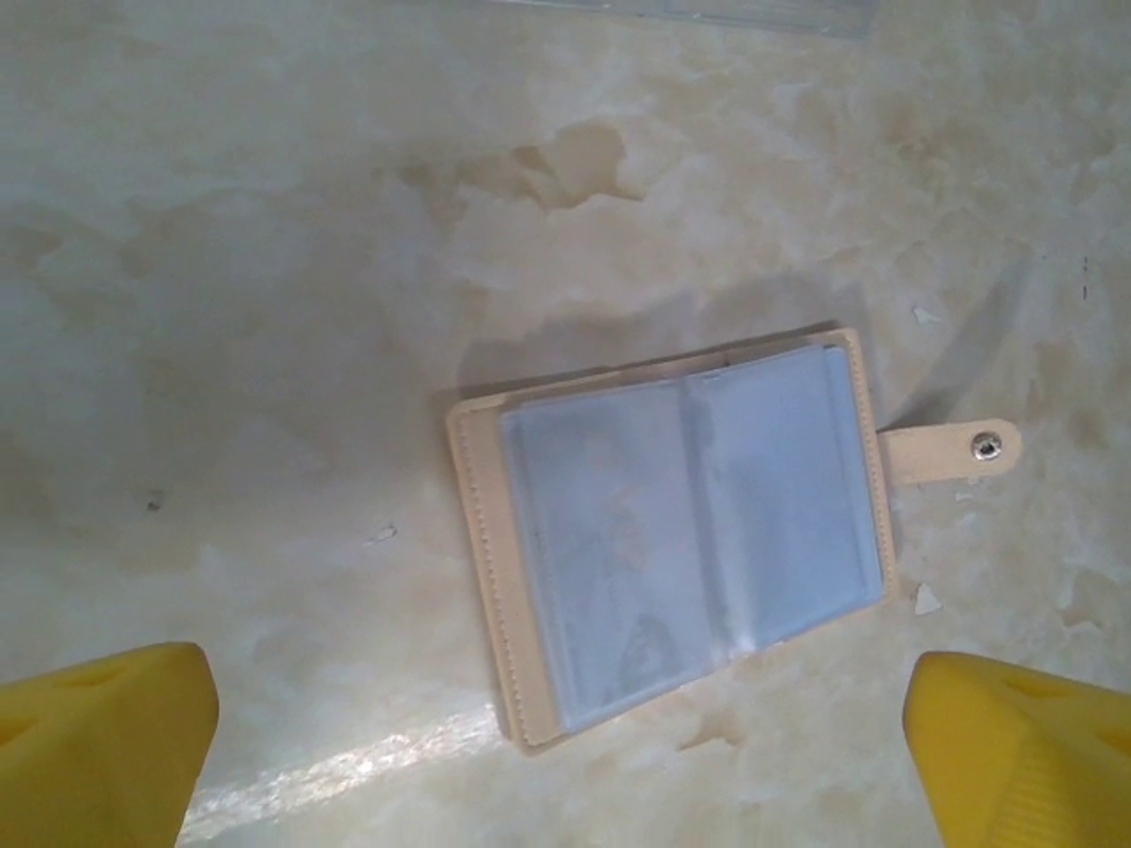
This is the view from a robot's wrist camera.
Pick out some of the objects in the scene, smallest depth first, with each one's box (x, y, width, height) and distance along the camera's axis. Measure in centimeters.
beige card holder: [447, 329, 574, 424], 20.8 cm
clear plastic case: [502, 344, 382, 387], 21.9 cm

